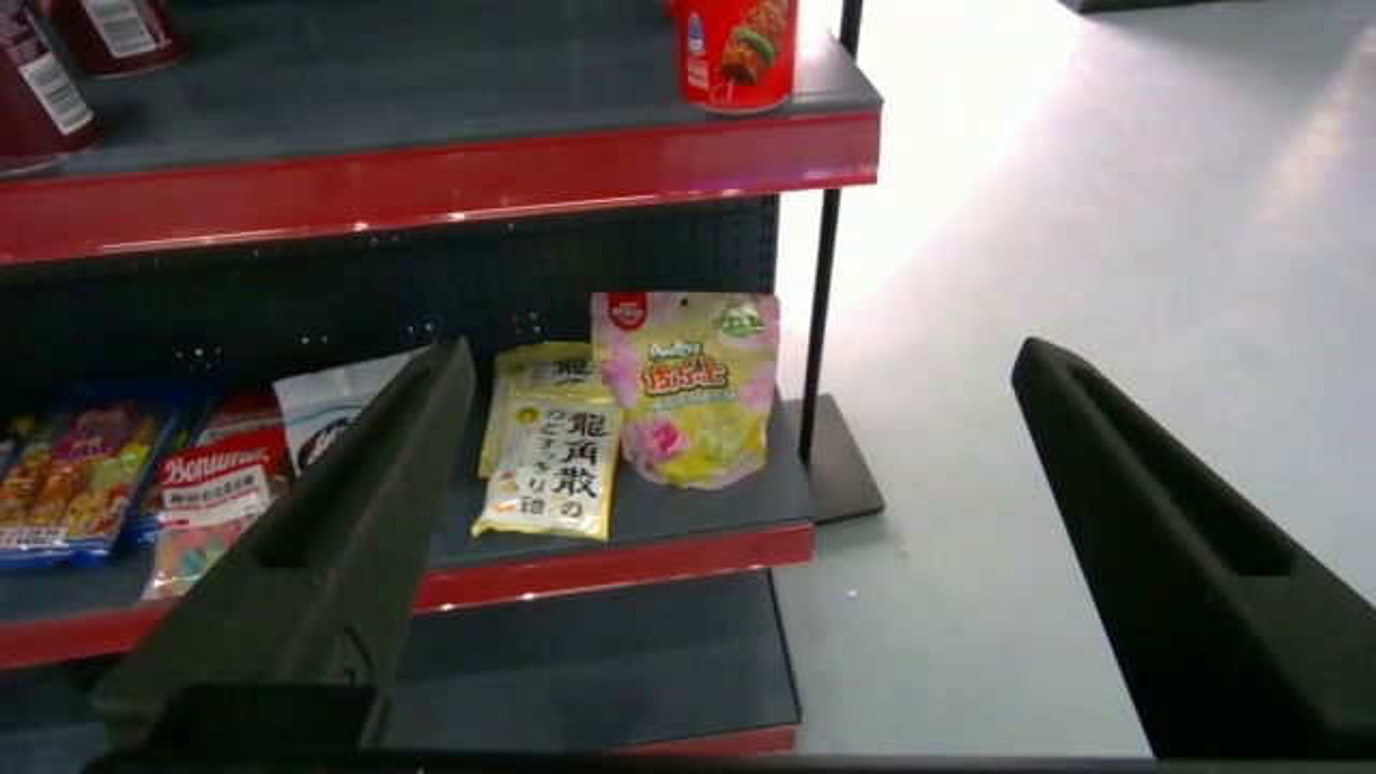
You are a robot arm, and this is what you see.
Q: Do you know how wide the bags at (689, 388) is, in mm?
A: Approximately 151 millimeters.
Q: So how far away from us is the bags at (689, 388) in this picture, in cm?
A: Approximately 65.7 centimeters.
